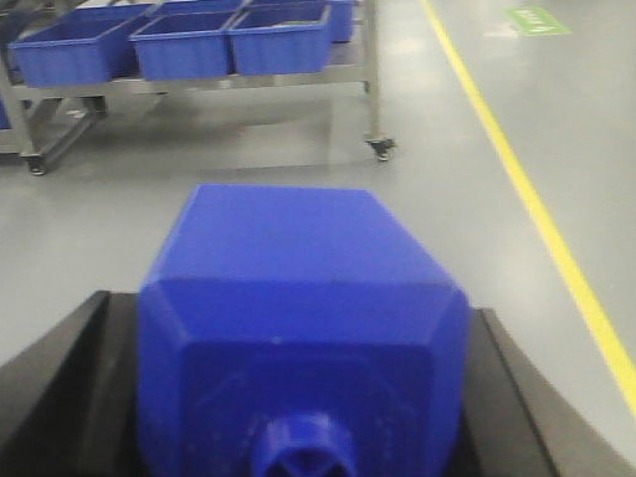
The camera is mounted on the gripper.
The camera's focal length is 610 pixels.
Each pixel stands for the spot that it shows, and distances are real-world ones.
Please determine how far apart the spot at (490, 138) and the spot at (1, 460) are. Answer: Somewhere around 2505 mm.
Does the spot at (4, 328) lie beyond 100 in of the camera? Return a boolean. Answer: false
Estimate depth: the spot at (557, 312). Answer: Somewhere near 1613 mm.
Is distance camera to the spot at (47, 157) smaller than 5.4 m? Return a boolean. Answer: true
